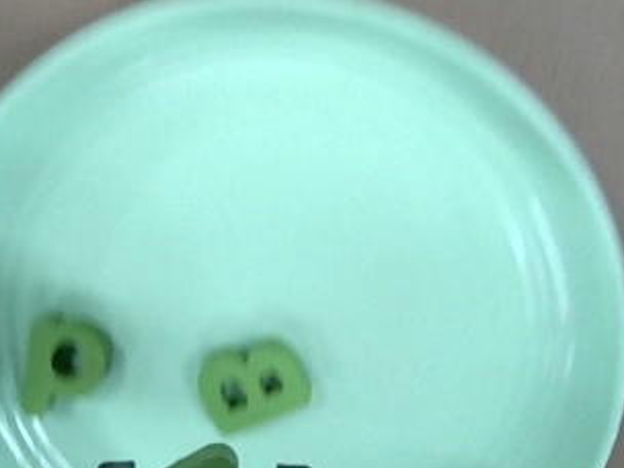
Question: How far does pixel [600, 241] lie from the point of view of this shot? (Unit: centimetres) A rough figure will do.
Answer: about 21cm

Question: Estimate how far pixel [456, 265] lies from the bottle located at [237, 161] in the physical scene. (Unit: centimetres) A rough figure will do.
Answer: not in the image

Question: Judging from the image, how far is pixel [245, 261] from the green plate located at [411, 146]? (Unit: centimetres) A rough figure will do.
Answer: about 6cm

Question: From this vantage point, how far off is pixel [495, 161]? (Unit: centimetres) A rough figure will do.
Answer: about 22cm

